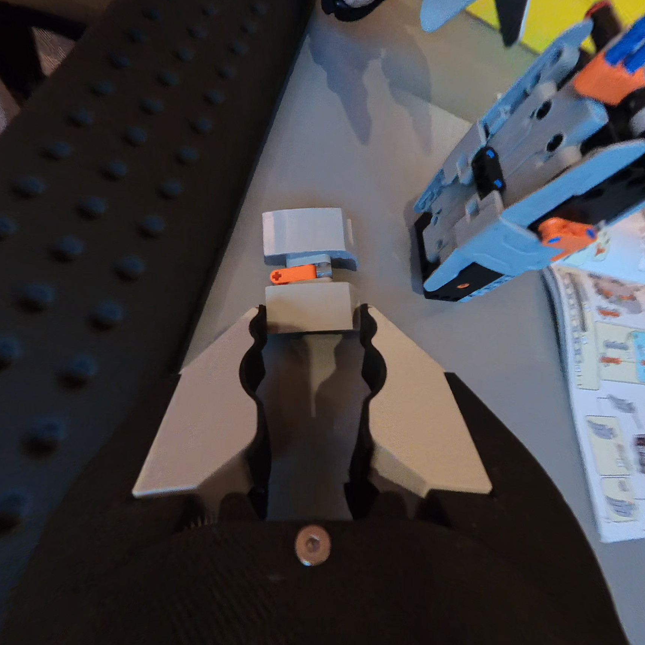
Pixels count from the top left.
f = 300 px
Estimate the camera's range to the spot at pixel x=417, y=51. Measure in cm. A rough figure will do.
28
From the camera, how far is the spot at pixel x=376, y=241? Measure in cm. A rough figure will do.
20
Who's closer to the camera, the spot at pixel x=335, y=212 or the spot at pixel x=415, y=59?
spot at pixel x=335, y=212
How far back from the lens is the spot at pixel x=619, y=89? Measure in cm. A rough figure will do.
10
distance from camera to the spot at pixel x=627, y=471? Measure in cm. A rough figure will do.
20
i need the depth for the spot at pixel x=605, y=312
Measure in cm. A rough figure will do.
23
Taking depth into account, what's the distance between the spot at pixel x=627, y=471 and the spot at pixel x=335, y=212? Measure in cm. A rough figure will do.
25
